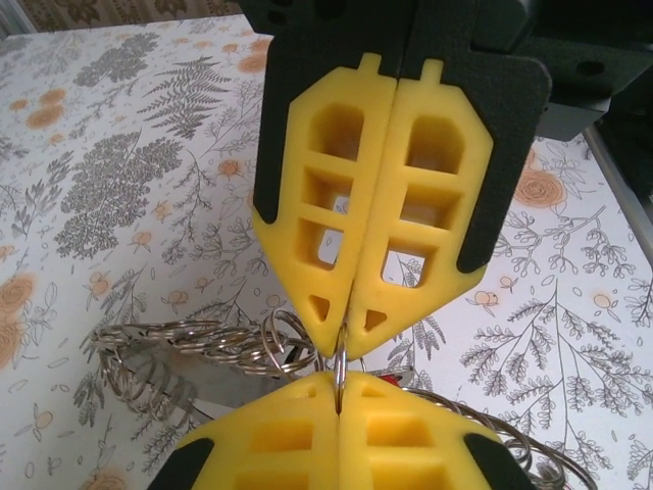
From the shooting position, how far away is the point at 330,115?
0.272ft

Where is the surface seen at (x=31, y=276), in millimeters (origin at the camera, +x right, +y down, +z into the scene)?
(-226, 23, 298)

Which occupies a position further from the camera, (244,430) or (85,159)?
(85,159)

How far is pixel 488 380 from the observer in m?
0.217

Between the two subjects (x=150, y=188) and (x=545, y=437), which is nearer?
(x=545, y=437)

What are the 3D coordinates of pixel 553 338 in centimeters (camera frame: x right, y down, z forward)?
(12.9, 5.3, 22.7)

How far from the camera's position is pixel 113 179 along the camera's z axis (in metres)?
0.356

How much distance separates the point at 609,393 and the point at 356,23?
0.227 metres

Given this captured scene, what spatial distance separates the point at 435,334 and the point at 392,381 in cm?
4.1

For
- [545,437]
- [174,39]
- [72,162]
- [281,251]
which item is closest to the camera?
[281,251]

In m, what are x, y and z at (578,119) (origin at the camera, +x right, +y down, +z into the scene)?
(0.069, -0.035, 0.109)

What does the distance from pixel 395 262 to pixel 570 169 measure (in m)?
0.161

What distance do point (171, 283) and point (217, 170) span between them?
0.115 m

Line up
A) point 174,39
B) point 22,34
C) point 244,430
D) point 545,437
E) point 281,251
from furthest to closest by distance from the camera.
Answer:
point 22,34
point 174,39
point 545,437
point 281,251
point 244,430

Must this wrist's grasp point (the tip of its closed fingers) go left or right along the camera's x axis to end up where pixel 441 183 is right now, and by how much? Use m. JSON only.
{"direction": "right", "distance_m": 0.020}

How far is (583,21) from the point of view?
8.5cm

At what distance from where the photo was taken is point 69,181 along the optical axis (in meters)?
0.361

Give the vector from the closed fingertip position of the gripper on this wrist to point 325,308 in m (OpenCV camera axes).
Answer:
(-0.003, -0.019, 0.001)

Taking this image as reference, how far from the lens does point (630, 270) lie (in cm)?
24.8

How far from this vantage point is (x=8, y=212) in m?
0.343

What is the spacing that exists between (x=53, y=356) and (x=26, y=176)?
213mm

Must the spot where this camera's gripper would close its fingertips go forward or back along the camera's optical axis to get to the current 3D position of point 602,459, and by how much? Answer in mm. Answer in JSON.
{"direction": "forward", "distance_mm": 96}

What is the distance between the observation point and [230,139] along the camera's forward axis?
373 millimetres

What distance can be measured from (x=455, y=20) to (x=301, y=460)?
7.7cm

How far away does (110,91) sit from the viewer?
1.481ft

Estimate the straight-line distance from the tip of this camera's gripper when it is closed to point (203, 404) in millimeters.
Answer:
160

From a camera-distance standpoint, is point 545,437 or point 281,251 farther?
point 545,437
